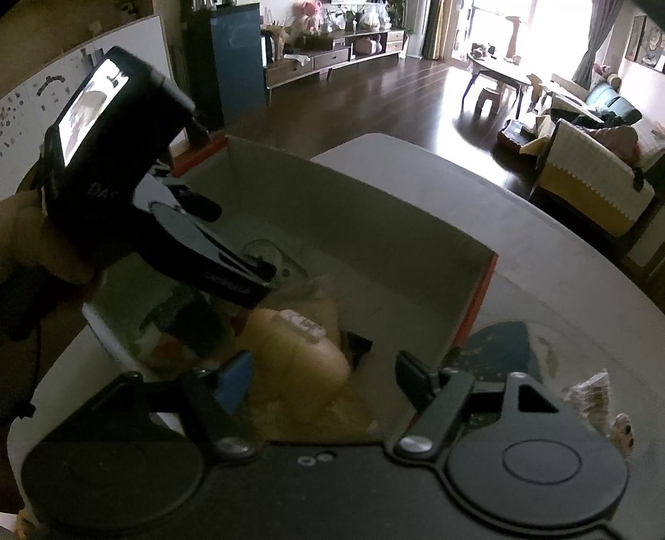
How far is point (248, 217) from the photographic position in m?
0.35

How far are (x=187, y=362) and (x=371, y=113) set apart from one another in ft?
7.82

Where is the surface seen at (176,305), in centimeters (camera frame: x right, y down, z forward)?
(-11.6, 1.6, 21.9)

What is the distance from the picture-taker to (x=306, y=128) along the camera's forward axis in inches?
75.58

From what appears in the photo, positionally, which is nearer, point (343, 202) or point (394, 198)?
point (394, 198)

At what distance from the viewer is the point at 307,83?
244.6cm

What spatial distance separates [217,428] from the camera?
6.0cm

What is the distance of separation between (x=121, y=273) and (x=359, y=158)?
0.36m

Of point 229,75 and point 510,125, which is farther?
point 510,125

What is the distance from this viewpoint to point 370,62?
9.881 ft

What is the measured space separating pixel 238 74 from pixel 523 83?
2.46m

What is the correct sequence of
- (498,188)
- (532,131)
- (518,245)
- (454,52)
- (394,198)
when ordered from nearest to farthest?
(394,198), (518,245), (498,188), (532,131), (454,52)

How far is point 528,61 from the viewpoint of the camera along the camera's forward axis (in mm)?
2566

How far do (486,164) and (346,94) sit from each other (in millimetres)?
1326

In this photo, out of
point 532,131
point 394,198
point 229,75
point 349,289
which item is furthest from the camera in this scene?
point 532,131

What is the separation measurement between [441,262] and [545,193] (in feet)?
5.71

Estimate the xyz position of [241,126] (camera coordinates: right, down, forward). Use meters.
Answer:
(-0.602, -1.120, 1.930)

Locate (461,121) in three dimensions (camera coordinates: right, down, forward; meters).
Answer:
(1.146, -1.389, 2.181)

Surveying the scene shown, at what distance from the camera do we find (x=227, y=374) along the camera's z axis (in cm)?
10.3

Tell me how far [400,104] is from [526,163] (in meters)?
1.15

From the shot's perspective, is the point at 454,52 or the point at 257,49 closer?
the point at 257,49

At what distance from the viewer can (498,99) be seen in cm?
229.4

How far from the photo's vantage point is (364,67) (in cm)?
285.0
